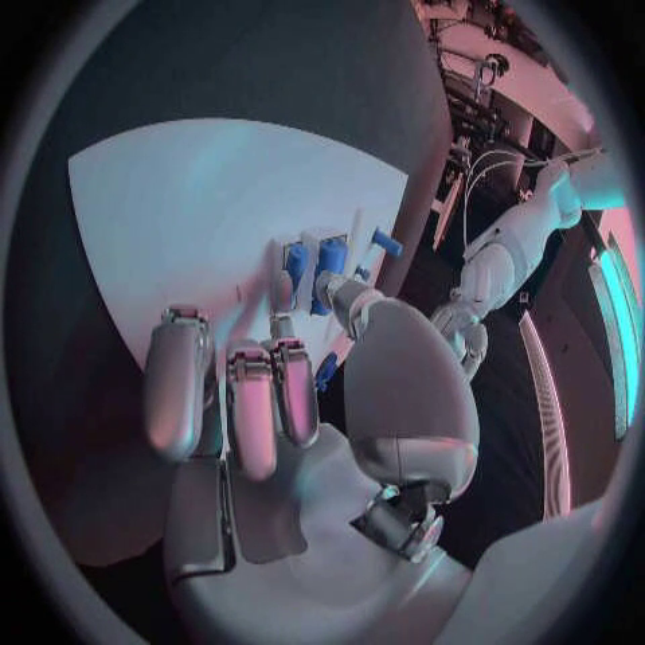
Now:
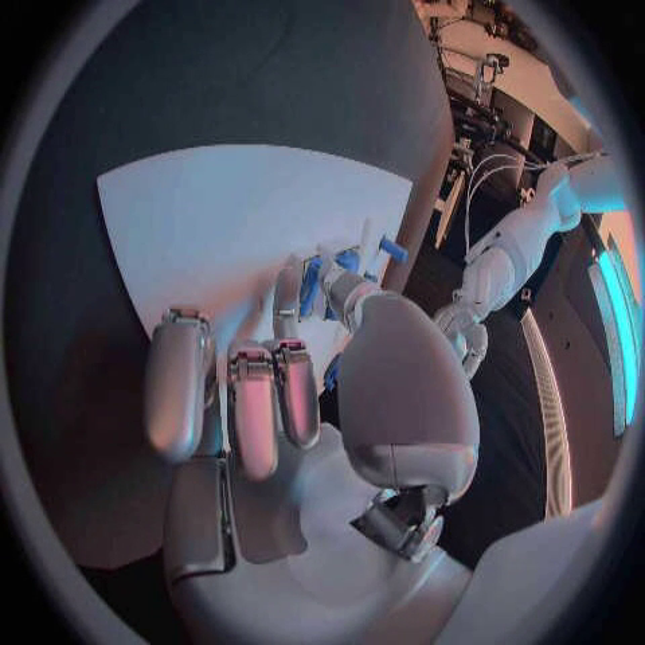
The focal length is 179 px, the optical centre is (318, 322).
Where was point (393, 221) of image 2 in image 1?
[387, 214]
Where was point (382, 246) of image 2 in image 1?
[375, 239]
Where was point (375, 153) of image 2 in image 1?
[368, 140]
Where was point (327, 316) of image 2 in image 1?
[314, 310]
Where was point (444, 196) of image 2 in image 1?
[442, 197]
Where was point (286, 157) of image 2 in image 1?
[269, 136]
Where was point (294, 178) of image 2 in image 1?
[278, 157]
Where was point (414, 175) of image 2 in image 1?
[410, 168]
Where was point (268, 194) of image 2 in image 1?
[248, 173]
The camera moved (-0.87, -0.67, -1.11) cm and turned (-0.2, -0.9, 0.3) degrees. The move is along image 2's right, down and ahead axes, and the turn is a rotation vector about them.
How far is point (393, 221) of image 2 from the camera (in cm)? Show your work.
In image 1: (387, 214)
Lens distortion: too large to triangulate
Estimated depth ≈ 27.4 cm
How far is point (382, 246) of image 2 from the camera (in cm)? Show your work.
In image 1: (375, 239)
Lens distortion: too large to triangulate
Estimated depth ≈ 25.6 cm
